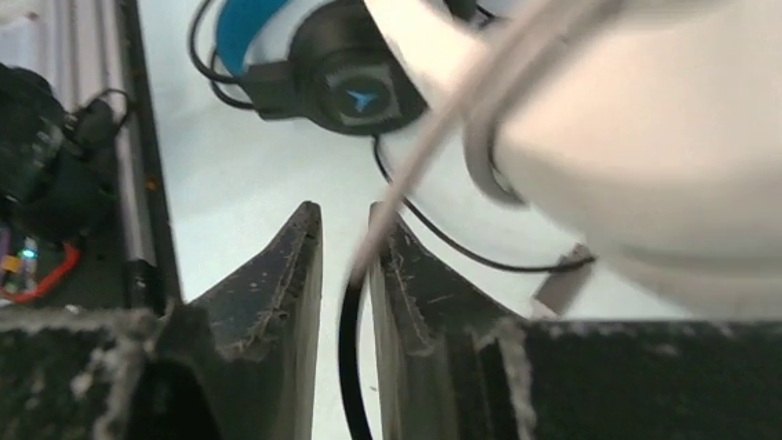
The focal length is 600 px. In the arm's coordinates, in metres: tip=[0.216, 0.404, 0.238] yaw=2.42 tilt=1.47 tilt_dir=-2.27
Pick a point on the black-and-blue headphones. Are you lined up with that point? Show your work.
Black-and-blue headphones: pixel (338, 84)
Where the gripper would land if lowered vertically: (442, 391)
Gap right in the image: about -0.041 m
Gap up in the image: about 0.169 m
Image right, in the arm's axes = (cos(yaw), sin(yaw)) = (cos(2.42), sin(2.42)) = (-0.751, 0.661)
Image up, in the arm's axes = (-sin(yaw), cos(yaw)) = (-0.661, -0.751)
Move = gap right * image right + gap up * image up = -0.041 * (-0.751, 0.661) + 0.169 * (-0.661, -0.751) = (-0.081, -0.154) m
Goal = tip + move = (0.216, 0.404) + (-0.081, -0.154) = (0.135, 0.250) m
Length of the move = sqrt((-0.081)^2 + (-0.154)^2) = 0.174 m
Lined up (within 0.02 m)? 0.174 >= 0.02, so no
